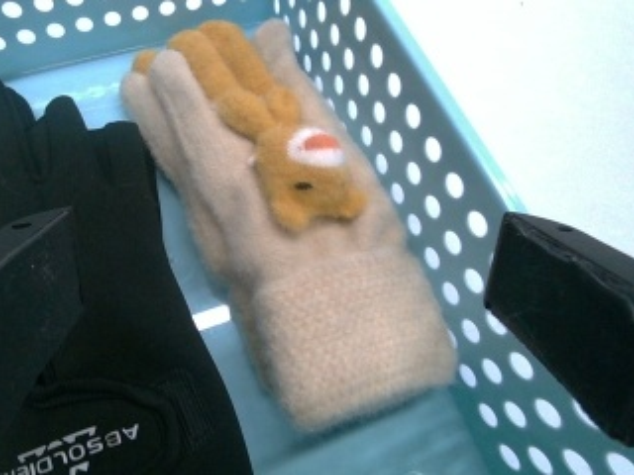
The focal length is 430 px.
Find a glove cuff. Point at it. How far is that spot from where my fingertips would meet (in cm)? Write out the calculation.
Where the fingertips would meet: pixel (276, 219), depth ~ 10.8 cm
Glove cuff: pixel (355, 351), depth ~ 14.4 cm
Ahead = object depth - fingertip depth = 14.4 - 10.8 = 3.6 cm
Right of the fingertips ~ 2.8 cm
Down from the fingertips ~ 4.3 cm
Straight-line distance = sqrt(ahead**2 + right**2 + down**2) = sqrt(3.6**2 + 2.8**2 + 4.3**2) = 6.3 cm
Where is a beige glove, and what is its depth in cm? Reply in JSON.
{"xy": [339, 321], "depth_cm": 14.7}
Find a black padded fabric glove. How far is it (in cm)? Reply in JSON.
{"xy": [127, 412], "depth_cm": 14.5}
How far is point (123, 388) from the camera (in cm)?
14.7
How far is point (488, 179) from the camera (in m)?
0.132
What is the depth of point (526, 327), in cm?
8.4
